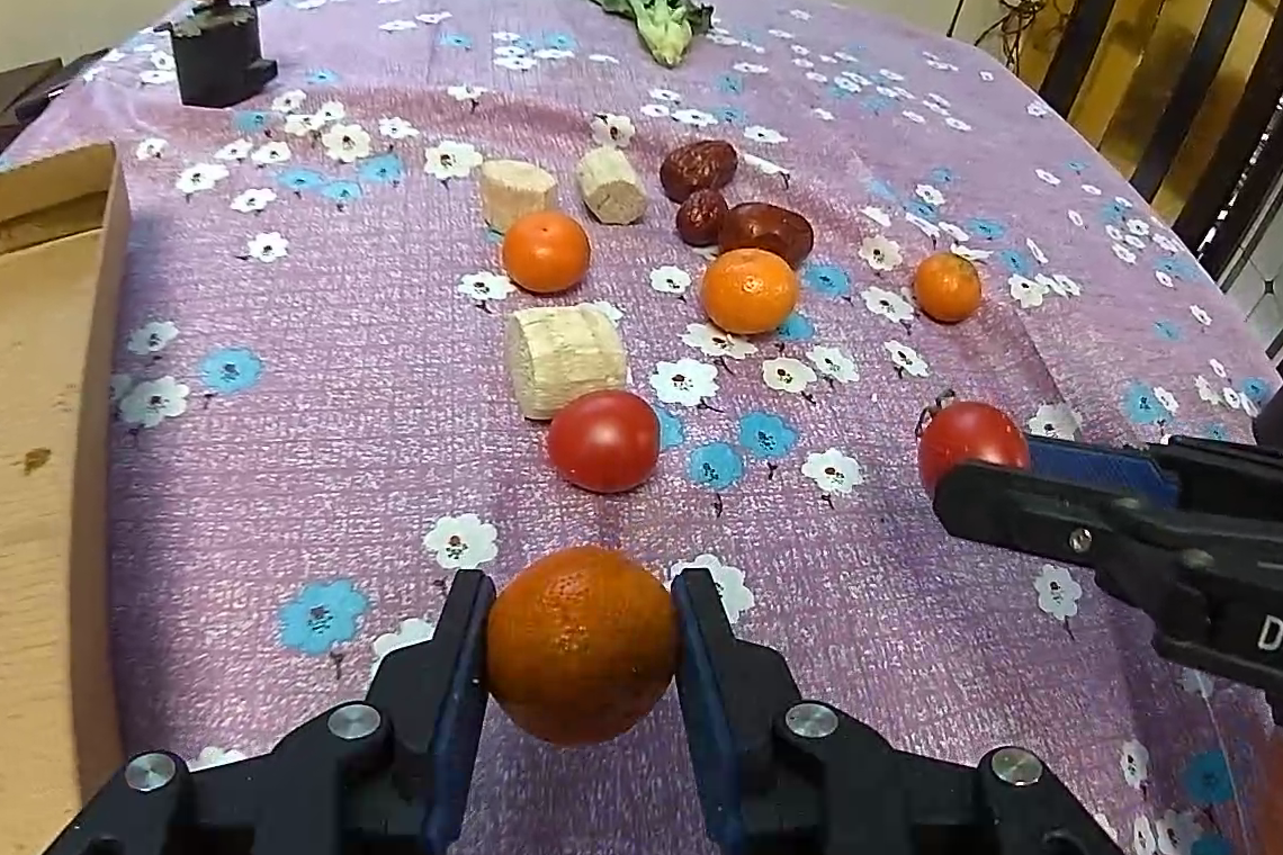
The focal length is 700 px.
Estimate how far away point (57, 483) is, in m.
0.170
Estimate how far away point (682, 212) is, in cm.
29.2
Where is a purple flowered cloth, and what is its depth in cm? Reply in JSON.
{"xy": [323, 441], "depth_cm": 20.8}
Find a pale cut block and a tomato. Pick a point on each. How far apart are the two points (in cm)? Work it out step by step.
Pale cut block: pixel (511, 188), depth ≈ 27.5 cm
Tomato: pixel (604, 437), depth ≈ 19.4 cm
Difference across the image ≈ 10.5 cm
Depth difference = 27.5 - 19.4 = 8.1 cm
Distance = sqrt(difference across the image^2 + depth difference^2) = sqrt(10.5^2 + 8.1^2) = 13.3 cm
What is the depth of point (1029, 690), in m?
0.173
